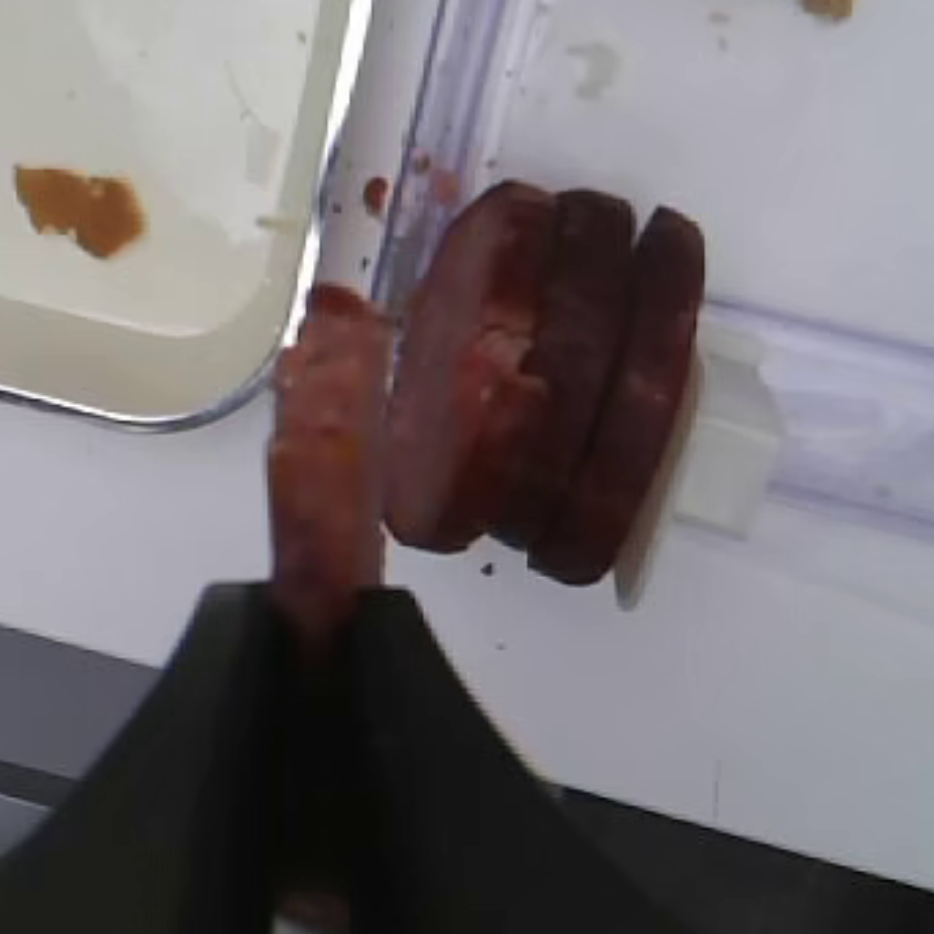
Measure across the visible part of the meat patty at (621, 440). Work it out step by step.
Actual size ≈ 5.7 cm
Edges: (572, 582), (696, 226)
Size in the image = sqrt((696 - 572)^2 + (582 - 226)^2) = 377 px
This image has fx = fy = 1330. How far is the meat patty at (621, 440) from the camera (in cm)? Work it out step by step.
Depth = focal length * actual size / size in the image = 1330 * 5.7 / 377 = 20.1 cm
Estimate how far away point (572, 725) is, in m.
0.26
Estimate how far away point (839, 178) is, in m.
0.23
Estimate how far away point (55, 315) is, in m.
0.25
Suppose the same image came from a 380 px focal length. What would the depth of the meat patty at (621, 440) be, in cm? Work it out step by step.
Depth = focal length * actual size / size in the image = 380 * 5.7 / 377 = 5.7 cm
